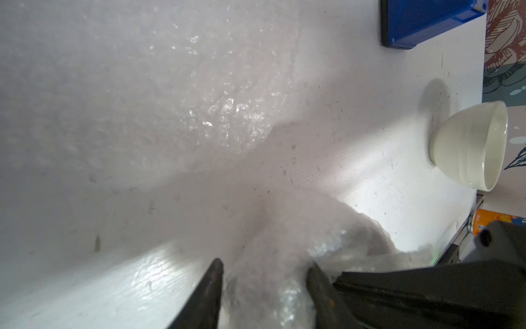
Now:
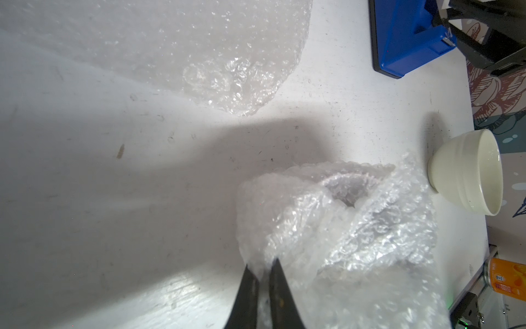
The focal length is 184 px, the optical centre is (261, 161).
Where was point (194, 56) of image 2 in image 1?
[159, 100]
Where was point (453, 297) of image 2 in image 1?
[439, 250]
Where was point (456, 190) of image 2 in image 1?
[456, 169]
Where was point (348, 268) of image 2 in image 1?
hidden
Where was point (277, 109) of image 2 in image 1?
[270, 134]
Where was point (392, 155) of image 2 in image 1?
[395, 142]
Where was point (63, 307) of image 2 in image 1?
out of view
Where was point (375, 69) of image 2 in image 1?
[383, 44]
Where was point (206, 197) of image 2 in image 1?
[203, 254]
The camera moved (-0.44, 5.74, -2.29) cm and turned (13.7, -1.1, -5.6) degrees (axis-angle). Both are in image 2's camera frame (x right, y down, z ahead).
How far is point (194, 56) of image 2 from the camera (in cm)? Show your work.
Same point in image 1: (159, 100)
Lens distortion: small, but non-square pixels can throw off triangulation
Depth ≈ 13.0 cm
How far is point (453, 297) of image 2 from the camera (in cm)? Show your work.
Same point in image 1: (439, 250)
Lens distortion: small, but non-square pixels can throw off triangulation
Depth ≈ 32.5 cm
